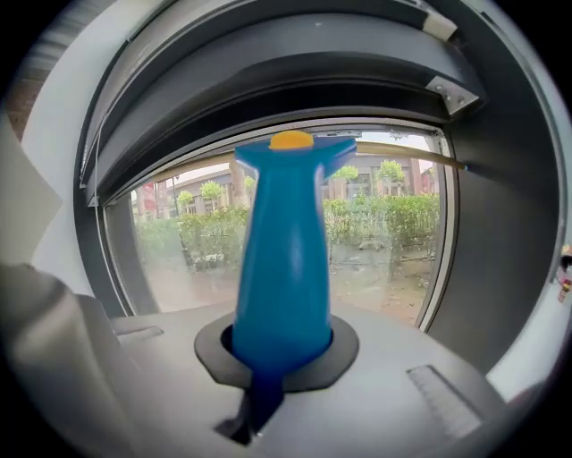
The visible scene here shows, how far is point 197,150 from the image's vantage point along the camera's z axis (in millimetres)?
140

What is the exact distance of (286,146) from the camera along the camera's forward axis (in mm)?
78

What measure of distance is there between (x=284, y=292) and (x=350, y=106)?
0.148 meters

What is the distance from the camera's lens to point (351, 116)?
0.103m

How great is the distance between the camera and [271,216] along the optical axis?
0.054 m

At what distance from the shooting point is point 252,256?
54 mm

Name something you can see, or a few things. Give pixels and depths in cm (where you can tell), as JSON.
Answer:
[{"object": "glass", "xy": [380, 242]}, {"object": "handle", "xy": [284, 260], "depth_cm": 4.8}, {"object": "yellow blade", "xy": [402, 153]}, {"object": "yellow button", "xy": [290, 140], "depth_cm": 7.9}]

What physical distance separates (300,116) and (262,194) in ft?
0.343

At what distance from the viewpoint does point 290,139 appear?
0.259 feet

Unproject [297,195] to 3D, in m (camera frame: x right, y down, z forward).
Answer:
(0.005, -0.012, 0.055)

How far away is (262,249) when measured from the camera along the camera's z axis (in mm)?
51

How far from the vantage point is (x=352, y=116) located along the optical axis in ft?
0.336

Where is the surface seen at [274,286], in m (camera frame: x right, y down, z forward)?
(-0.003, 0.022, 0.046)
